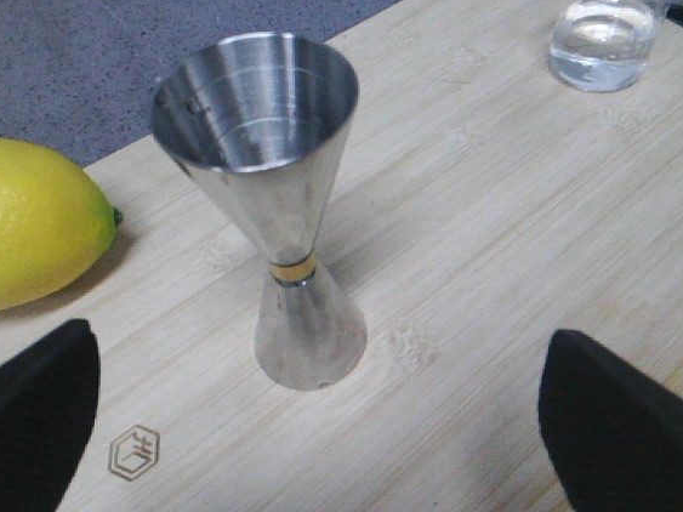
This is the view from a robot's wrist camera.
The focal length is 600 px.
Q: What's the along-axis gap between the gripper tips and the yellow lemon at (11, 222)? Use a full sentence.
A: Counting only the direction the gripper points, the yellow lemon at (11, 222) is ahead of the jaw tips by 9.0 centimeters.
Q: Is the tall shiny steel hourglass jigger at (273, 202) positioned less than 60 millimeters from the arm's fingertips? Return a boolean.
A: True
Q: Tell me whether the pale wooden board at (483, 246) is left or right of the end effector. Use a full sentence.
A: The lateral correction needed for the pale wooden board at (483, 246) is to the right.
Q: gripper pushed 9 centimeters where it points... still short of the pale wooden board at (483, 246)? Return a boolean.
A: True
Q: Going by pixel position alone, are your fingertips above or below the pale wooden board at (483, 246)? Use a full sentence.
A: In the camera image, the fingertips are below the pale wooden board at (483, 246).
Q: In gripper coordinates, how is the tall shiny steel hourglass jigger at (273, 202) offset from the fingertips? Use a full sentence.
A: The fingertips will meet the tall shiny steel hourglass jigger at (273, 202) after a gripper-frame move of 1.1 centimeters left, 2.4 centimeters up and 2.7 centimeters forward.
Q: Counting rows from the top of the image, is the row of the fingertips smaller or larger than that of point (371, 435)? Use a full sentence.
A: The row number is smaller for the fingertips.
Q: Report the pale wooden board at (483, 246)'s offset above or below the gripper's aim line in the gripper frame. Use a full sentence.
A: The up/down offset of the pale wooden board at (483, 246) from the tool axis, in gripper coordinates, is 3.1 centimeters down.
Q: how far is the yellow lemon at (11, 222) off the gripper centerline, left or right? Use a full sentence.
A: The off-center distance of the yellow lemon at (11, 222) from the gripper centerline is 10.4 centimeters left.
